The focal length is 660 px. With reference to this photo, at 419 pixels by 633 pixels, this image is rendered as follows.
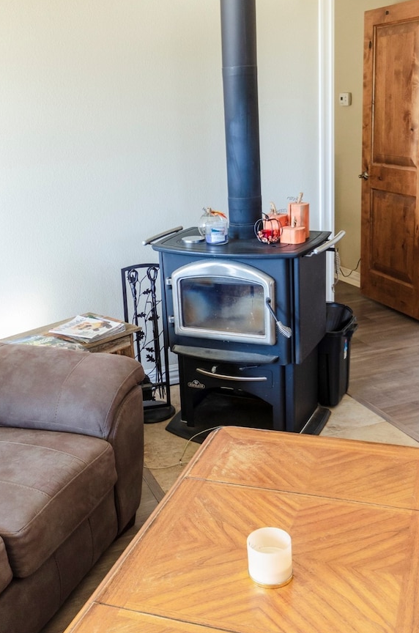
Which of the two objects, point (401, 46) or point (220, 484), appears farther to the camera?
point (401, 46)

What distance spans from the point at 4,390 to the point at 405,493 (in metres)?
1.29

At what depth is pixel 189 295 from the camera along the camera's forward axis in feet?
9.11

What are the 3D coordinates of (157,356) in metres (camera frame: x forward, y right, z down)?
(3.09, -0.24, 0.19)

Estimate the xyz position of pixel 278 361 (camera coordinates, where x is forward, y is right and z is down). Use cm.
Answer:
(266, 28, 18)

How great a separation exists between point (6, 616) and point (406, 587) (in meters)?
0.98

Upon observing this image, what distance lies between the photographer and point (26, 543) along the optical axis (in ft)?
5.43

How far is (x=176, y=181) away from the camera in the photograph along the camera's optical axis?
333 centimetres

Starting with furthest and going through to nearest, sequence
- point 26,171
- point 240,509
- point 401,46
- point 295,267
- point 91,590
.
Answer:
point 401,46 → point 26,171 → point 295,267 → point 91,590 → point 240,509

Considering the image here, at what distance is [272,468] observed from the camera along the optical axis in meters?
1.77

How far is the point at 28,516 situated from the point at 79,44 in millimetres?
2187

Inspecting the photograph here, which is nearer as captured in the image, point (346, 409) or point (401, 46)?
point (346, 409)

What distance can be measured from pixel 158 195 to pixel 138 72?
1.92ft

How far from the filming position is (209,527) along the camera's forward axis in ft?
5.02

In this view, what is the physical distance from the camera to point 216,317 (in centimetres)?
275

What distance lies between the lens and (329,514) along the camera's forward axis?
5.10 feet

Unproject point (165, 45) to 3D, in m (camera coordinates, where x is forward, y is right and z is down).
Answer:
(3.15, -0.21, -1.29)

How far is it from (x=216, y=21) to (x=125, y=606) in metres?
2.77

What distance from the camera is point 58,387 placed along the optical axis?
2.13 meters

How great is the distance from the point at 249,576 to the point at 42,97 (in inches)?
93.7

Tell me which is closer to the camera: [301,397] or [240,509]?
[240,509]

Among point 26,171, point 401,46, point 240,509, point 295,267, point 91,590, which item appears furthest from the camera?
point 401,46

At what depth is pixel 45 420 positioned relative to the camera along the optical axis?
83.1 inches
